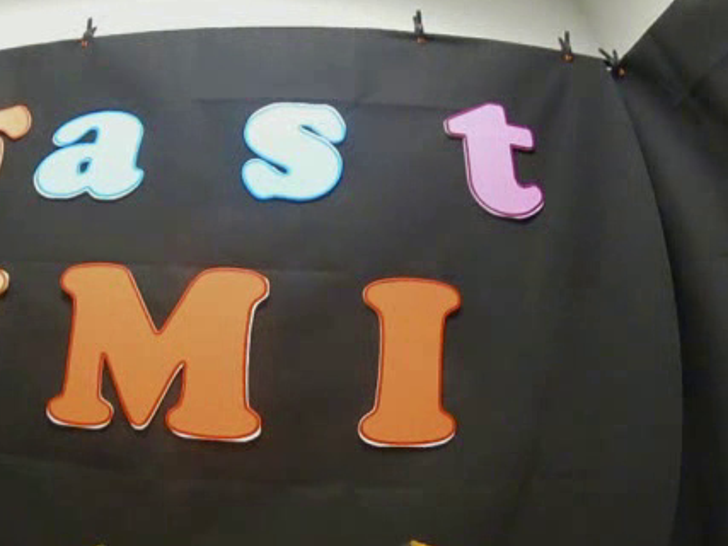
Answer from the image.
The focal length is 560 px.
Looking at this photo, is pixel <452, 123> farther from the camera than pixel <444, 499>? Yes or no?
=> Yes.
what depth is pixel <130, 46> at
Round it.
=> 118 cm.
Please verify whether the lens is less than 220 cm from pixel <391, 313>. Yes or no?
=> Yes.
